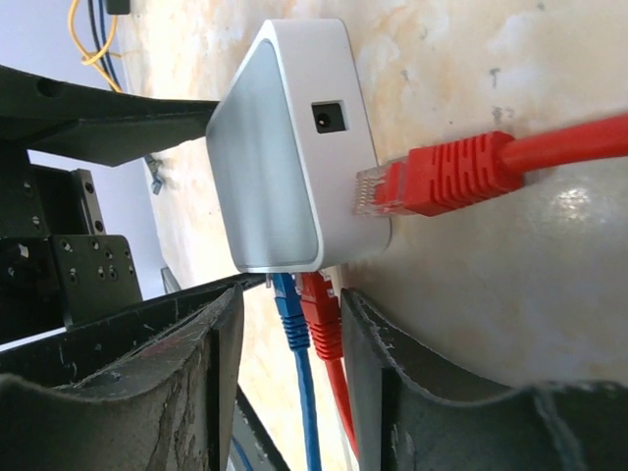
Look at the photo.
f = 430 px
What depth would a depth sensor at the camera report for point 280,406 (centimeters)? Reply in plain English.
The camera sees point 280,406 at a depth of 27.1 cm.
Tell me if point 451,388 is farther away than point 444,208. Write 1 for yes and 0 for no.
0
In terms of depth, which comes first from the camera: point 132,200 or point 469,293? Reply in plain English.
Of point 132,200 and point 469,293, the lower depth value goes to point 469,293.
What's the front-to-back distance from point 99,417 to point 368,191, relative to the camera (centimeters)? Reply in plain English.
With point 99,417 set to zero depth, point 368,191 sits at 6.6 cm.
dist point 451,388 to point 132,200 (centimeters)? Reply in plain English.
The real-world distance between point 451,388 and point 132,200 is approximately 83.5 cm.
